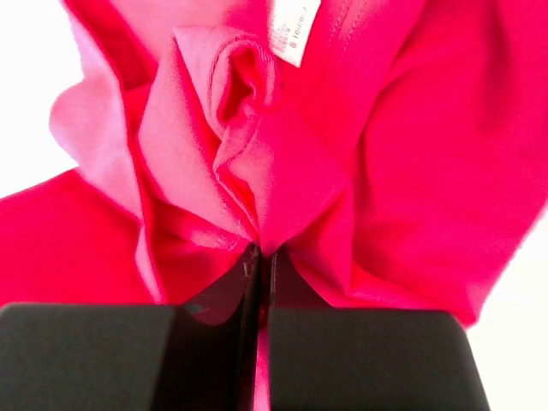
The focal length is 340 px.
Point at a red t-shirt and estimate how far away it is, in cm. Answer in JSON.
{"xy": [411, 154], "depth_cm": 14.4}
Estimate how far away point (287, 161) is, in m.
0.121
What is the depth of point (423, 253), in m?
0.152
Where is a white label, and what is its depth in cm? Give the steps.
Location: (295, 30)
Endpoints: (271, 21), (308, 33)
Span in the image = √((308 - 271)² + (33 - 21)²) = 39 px
Physical span ≈ 1.4 cm
Depth = focal length × physical span / span in the image = 340 × 1.4 / 39 = 12.2 cm
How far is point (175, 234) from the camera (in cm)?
15.7
